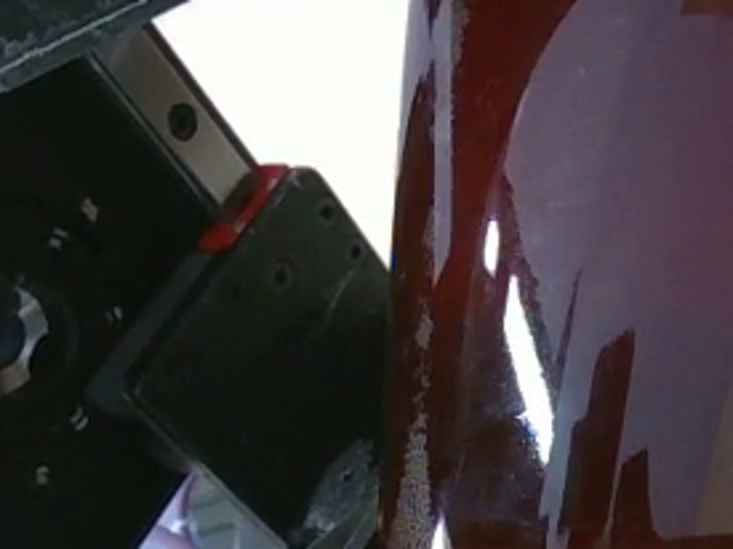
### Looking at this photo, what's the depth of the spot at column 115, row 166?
The distance between the lens and the spot at column 115, row 166 is 18.9 cm.

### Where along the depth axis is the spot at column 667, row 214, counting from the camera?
The spot at column 667, row 214 is at a depth of 11.4 cm.

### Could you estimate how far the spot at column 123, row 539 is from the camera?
Seen from the camera, the spot at column 123, row 539 lies at a depth of 19.3 cm.

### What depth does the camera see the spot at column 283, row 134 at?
The depth of the spot at column 283, row 134 is 54.7 cm.

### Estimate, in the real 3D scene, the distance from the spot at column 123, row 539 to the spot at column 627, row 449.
The spot at column 627, row 449 lies at a distance from the spot at column 123, row 539 of about 10.2 cm.

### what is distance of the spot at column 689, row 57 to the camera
From the lens, the spot at column 689, row 57 is about 11.4 cm away.

